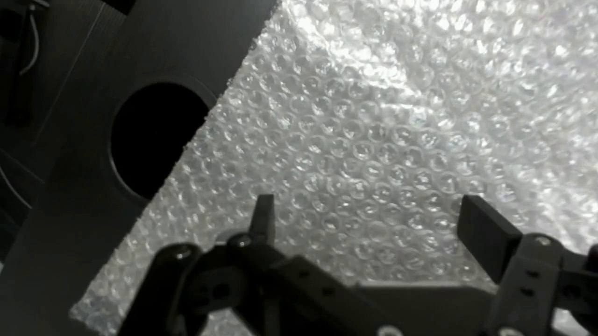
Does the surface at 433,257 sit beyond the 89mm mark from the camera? yes
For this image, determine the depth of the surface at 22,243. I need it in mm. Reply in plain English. The estimated depth of the surface at 22,243 from the camera is 230mm.
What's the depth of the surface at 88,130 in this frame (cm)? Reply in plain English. The surface at 88,130 lies at roughly 21.7cm from the camera.
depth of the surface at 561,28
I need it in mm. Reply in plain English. In this image, the depth of the surface at 561,28 is roughly 164mm.
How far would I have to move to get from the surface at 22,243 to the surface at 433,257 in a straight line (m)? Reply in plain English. Going straight from the surface at 22,243 to the surface at 433,257 covers 0.259m.
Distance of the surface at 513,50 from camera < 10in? yes
